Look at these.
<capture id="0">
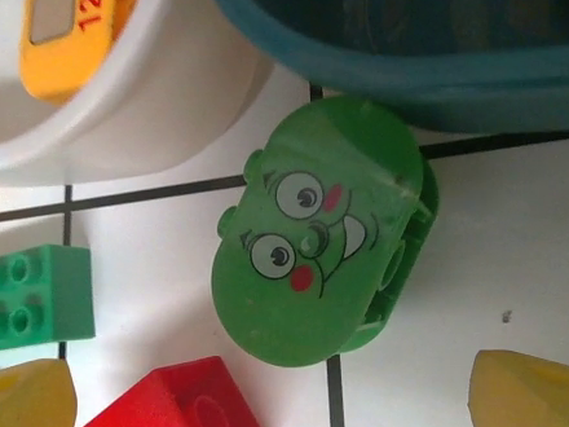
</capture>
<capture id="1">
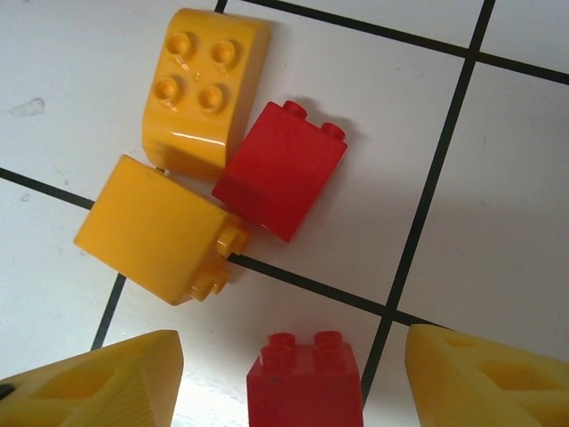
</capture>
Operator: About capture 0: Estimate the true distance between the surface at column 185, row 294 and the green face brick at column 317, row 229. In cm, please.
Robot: 6.5 centimeters
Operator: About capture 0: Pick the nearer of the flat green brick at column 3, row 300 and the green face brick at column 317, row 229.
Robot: the green face brick
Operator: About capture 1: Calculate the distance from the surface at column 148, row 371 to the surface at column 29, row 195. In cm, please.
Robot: 11.2 centimeters
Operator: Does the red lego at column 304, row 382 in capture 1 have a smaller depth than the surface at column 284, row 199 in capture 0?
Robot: yes
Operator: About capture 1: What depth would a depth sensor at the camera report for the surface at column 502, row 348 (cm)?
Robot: 7.4 centimeters
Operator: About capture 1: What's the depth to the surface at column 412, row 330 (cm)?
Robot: 8.8 centimeters
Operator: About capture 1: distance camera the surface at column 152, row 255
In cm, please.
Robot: 10.3 centimeters
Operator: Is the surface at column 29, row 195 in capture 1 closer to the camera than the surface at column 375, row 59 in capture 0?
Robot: no
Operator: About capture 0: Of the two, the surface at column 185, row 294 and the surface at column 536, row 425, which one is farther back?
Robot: the surface at column 185, row 294
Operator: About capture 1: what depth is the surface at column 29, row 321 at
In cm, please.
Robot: 13.9 centimeters
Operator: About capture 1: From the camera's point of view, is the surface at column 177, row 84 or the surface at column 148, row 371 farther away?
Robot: the surface at column 177, row 84
